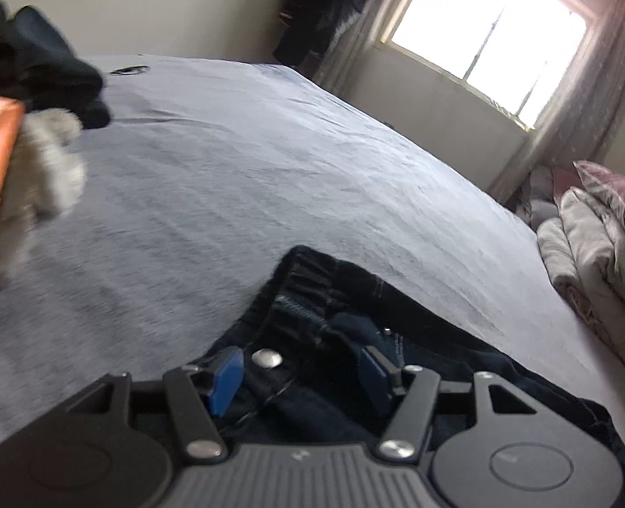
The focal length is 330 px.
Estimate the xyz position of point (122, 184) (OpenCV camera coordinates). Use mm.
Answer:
(-193, -74, 291)

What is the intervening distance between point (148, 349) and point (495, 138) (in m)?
2.502

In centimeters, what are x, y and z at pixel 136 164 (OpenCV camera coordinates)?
(-20.1, -10.6, 33.0)

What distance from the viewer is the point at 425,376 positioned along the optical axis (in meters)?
0.095

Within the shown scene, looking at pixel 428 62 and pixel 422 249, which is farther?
pixel 428 62

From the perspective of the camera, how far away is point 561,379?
38.8cm

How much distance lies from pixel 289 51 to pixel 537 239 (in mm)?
1890

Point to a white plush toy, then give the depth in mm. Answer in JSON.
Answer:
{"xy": [47, 162], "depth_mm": 144}

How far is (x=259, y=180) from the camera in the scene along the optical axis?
0.421 meters

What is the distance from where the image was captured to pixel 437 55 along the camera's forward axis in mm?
2022

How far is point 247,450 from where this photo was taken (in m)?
0.056

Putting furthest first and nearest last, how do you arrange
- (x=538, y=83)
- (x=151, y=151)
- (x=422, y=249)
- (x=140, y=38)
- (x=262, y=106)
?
(x=538, y=83) → (x=140, y=38) → (x=262, y=106) → (x=422, y=249) → (x=151, y=151)

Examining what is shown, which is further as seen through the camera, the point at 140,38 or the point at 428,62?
the point at 428,62

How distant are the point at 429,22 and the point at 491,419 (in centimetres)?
272.4

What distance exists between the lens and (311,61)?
2081 millimetres

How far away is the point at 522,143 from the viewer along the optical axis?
6.335 feet

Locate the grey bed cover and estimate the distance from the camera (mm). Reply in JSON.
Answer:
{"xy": [260, 162], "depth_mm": 463}

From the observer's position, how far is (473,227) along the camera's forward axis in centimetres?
75.0

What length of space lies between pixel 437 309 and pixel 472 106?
223.6cm
